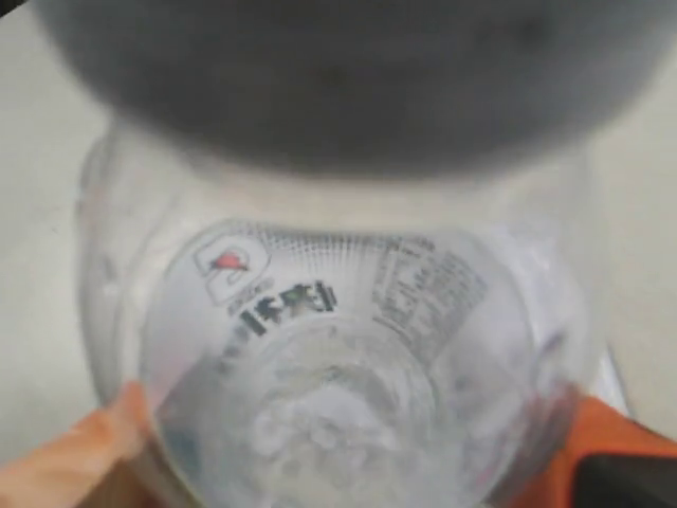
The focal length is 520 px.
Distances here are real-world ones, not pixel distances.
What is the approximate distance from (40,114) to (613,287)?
0.616 meters

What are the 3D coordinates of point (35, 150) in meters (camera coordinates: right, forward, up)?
(-0.331, 0.576, 0.089)

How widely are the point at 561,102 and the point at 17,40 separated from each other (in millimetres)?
690

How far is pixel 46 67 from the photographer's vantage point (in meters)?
0.662

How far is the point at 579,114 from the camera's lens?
0.490 metres

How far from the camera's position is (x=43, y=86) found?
0.640 m

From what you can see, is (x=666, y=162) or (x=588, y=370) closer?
(x=588, y=370)

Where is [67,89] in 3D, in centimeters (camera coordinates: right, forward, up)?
(-32.3, 63.0, 17.1)

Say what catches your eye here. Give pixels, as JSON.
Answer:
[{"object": "water bottle", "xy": [339, 350]}]

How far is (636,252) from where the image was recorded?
15.64 inches

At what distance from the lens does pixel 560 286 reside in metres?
0.392

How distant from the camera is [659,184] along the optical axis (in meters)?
0.426

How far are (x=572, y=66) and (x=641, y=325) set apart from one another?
0.806 ft

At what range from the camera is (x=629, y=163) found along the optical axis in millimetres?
441

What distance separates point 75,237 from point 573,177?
0.456 meters

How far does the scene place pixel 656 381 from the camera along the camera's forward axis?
13.58 inches

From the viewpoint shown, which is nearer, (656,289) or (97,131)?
(656,289)

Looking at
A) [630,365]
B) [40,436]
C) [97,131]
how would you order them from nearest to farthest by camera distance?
[630,365], [40,436], [97,131]
